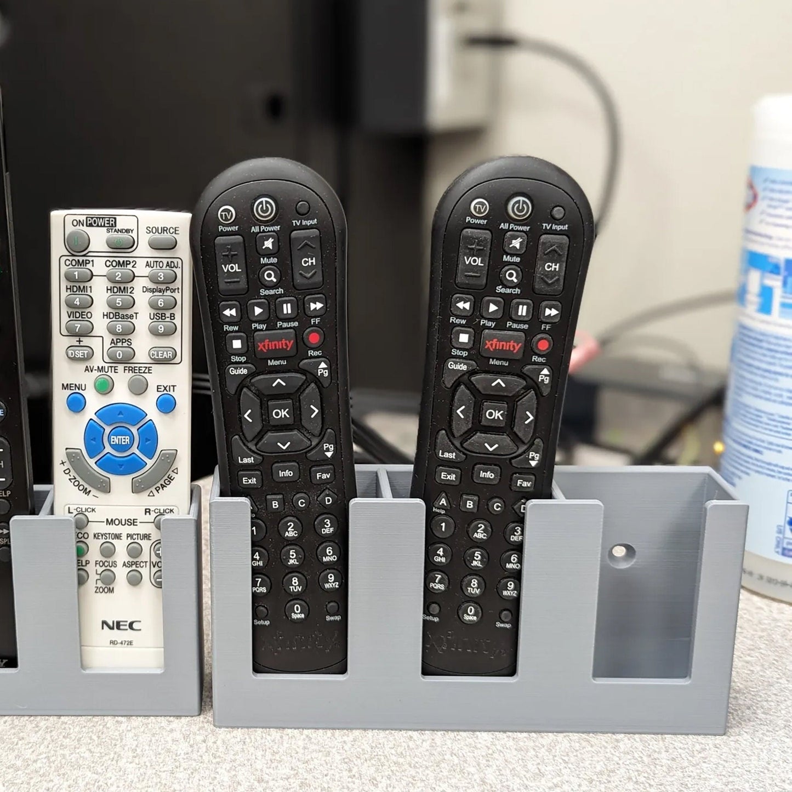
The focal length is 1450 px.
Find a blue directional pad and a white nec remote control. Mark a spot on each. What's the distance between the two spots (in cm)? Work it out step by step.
Blue directional pad: pixel (120, 439), depth ≈ 56.3 cm
White nec remote control: pixel (120, 415), depth ≈ 56.2 cm
Difference in the image plane ≈ 0.9 cm
Depth difference = 56.3 - 56.2 = 0.1 cm
Distance = sqrt(difference in the image plane^2 + depth difference^2) = sqrt(0.9^2 + 0.1^2) = 0.9 cm
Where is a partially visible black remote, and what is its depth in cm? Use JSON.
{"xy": [491, 394], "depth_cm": 55.6}
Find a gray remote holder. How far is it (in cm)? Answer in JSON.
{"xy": [573, 615], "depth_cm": 56.4}
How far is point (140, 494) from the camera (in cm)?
56.7
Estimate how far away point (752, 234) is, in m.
0.680
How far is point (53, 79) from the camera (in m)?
0.784
